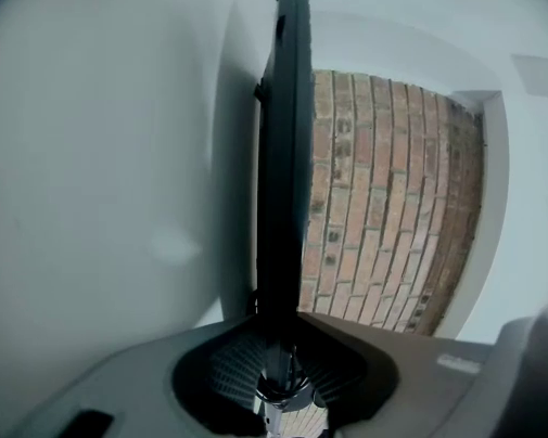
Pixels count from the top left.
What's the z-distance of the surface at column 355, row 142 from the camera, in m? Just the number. 0.452
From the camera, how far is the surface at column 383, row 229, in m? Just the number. 0.476
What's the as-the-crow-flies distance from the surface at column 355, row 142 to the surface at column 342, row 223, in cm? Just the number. 25.5
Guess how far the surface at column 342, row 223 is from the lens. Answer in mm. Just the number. 497
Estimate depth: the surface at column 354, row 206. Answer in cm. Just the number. 48.3
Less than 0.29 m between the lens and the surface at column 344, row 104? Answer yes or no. no
